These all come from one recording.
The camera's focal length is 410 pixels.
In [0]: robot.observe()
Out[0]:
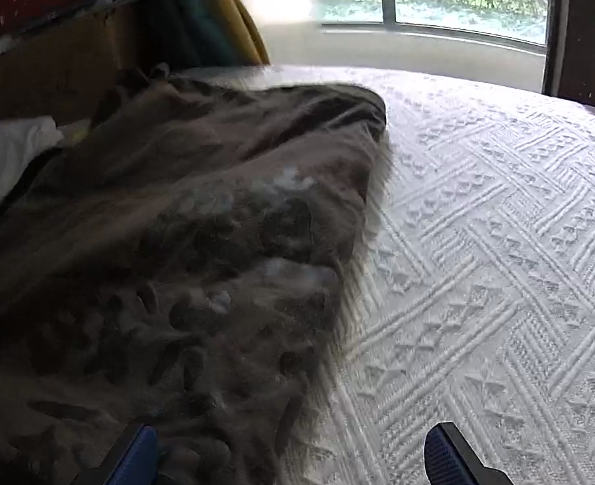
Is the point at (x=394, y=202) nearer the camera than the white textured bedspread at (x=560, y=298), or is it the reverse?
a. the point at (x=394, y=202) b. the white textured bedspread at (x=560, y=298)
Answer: b.
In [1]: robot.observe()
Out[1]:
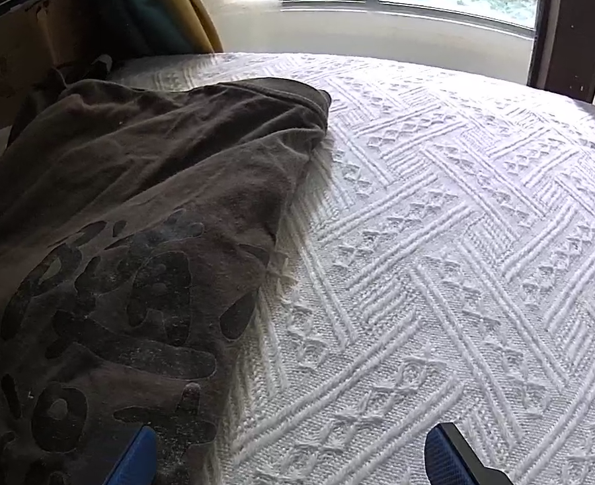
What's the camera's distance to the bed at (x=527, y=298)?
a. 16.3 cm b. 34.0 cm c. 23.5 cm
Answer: a.
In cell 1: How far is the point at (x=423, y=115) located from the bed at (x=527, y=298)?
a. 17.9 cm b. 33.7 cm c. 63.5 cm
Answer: a.
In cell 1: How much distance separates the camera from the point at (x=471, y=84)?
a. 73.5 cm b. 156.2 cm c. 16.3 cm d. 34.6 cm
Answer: d.
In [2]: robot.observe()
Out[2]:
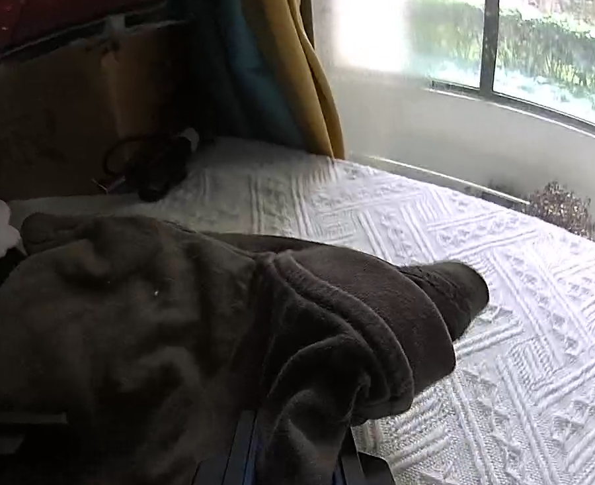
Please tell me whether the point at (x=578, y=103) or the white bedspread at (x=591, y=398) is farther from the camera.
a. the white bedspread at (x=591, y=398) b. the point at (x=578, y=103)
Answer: b.
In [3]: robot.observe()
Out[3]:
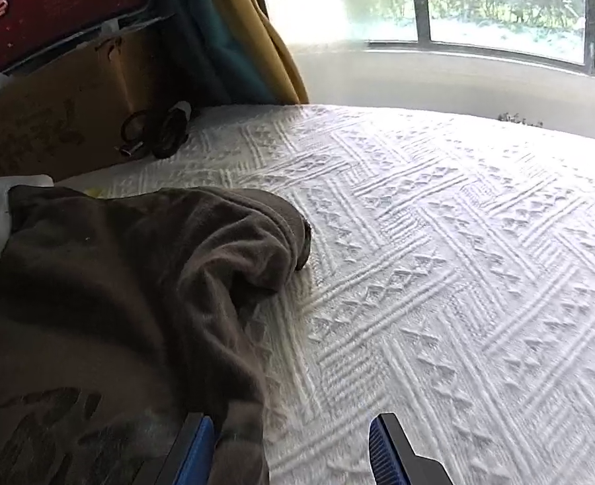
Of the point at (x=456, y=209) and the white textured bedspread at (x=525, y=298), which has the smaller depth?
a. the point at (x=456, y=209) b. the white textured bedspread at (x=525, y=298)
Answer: b.
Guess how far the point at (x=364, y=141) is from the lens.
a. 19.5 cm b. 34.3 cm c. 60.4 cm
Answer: b.
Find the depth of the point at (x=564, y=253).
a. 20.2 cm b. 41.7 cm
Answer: a.
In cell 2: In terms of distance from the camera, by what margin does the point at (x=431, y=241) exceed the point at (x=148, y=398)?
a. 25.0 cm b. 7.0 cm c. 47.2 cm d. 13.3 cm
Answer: d.
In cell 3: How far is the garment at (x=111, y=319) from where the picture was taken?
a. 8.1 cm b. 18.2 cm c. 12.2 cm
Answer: b.
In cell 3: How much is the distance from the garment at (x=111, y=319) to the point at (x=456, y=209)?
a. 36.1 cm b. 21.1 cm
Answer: b.
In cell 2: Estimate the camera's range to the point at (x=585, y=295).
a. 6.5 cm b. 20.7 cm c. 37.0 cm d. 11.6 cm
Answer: b.
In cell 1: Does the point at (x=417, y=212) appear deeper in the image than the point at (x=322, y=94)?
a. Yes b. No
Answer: b.
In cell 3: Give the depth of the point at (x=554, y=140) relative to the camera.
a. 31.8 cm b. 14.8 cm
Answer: a.
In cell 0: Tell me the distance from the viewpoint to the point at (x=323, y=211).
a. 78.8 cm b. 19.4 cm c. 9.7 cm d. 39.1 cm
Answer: b.
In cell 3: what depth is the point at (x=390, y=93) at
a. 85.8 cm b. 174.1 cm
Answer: b.
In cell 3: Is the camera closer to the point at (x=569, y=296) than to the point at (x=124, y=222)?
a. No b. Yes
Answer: b.
